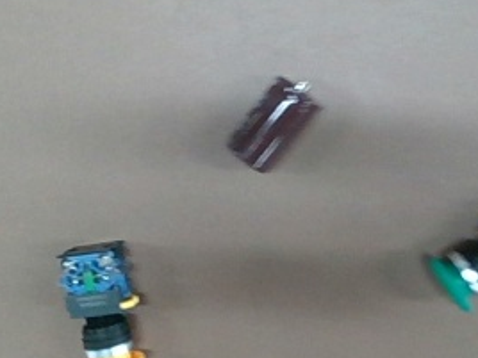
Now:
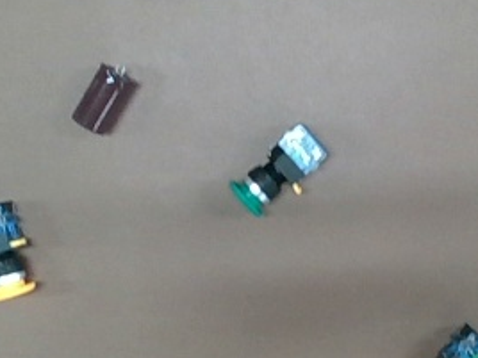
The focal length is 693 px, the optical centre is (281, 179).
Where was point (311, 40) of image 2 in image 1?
out of view
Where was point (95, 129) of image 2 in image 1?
[257, 164]
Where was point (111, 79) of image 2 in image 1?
[291, 101]
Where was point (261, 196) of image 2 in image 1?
[476, 286]
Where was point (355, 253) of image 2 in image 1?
out of view
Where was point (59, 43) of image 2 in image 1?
[219, 40]
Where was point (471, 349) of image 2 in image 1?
out of view
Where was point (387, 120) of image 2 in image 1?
out of view
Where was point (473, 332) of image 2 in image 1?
out of view
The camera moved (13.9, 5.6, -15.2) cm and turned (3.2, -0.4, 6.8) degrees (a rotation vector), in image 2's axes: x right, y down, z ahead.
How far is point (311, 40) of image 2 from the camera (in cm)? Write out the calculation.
Same point in image 1: out of view, so can't triangulate
Depth ≈ 55.7 cm
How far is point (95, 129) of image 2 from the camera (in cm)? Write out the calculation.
Same point in image 1: (257, 164)
Lens distortion: small
With the camera's turn undone = (257, 164) rotated by (-3.2, 0.4, -6.8) degrees = (263, 205)
Parallax in x = 263 - 95 = 168 px
Pixels from centre = 263 - 281 = -18 px
Depth = (focal length · move right - pixels from centre · move ahead) / parallax = (693 · 13.9 - (-18) · (-15.2)) / 168 = (9632.7 - 273.6) / 168 = 9359.1 / 168 = 55.7 cm
